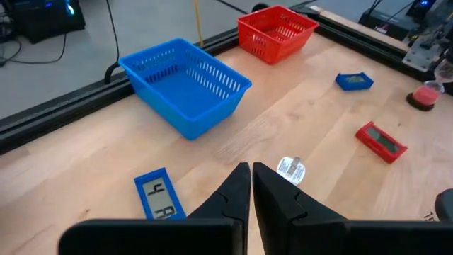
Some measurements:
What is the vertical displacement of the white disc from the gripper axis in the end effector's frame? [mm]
down 73 mm
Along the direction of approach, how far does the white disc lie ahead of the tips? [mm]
126 mm
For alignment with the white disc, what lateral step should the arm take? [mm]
right 58 mm
